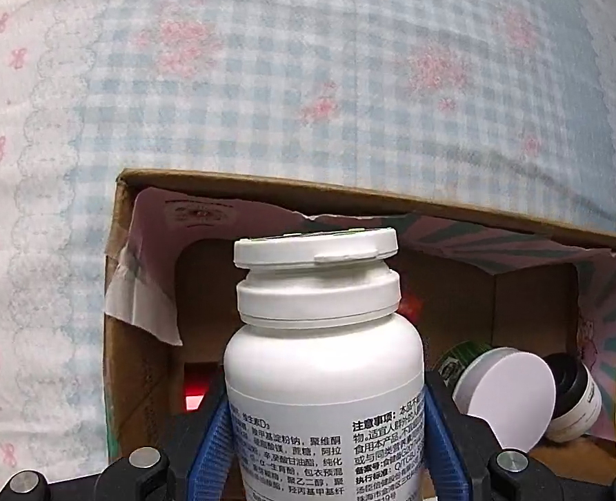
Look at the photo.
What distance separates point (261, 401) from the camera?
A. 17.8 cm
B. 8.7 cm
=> B
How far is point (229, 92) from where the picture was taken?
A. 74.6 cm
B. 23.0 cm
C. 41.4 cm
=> B
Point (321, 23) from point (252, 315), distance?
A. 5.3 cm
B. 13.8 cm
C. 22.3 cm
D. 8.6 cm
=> C
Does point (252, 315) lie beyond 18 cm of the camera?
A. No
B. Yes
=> A
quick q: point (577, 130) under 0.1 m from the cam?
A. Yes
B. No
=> B
